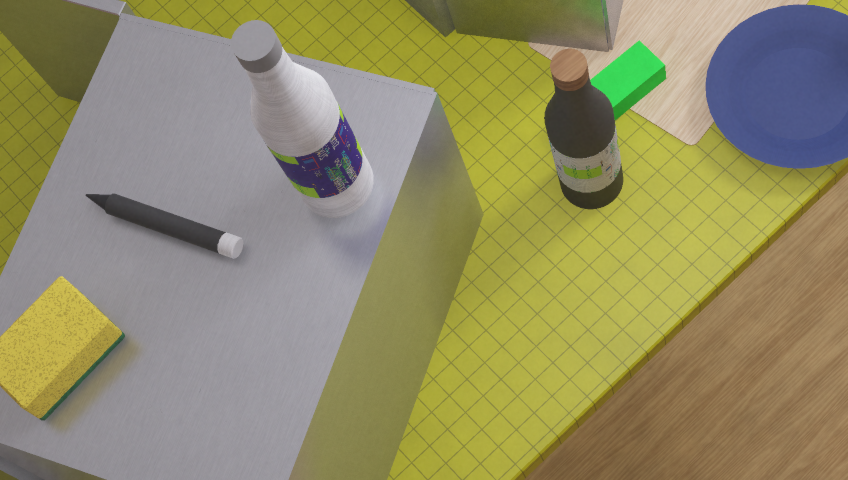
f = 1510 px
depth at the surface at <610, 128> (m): 1.29
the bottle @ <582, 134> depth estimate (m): 1.28
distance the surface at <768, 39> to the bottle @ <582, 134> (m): 0.27
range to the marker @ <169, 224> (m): 1.18
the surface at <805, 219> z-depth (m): 2.24
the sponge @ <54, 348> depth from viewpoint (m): 1.14
